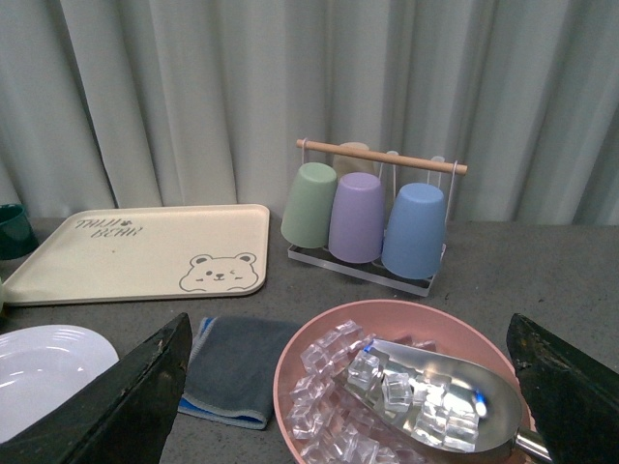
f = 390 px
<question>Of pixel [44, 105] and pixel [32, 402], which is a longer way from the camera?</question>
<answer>Pixel [44, 105].</answer>
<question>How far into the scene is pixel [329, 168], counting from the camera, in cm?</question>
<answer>53.6 cm.</answer>
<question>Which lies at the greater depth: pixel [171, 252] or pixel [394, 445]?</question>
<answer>Pixel [171, 252].</answer>
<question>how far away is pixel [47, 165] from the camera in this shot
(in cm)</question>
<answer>70.1 cm.</answer>
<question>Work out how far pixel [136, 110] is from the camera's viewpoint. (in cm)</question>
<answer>65.8 cm.</answer>
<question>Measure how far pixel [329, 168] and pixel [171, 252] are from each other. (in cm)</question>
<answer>30.4 cm.</answer>
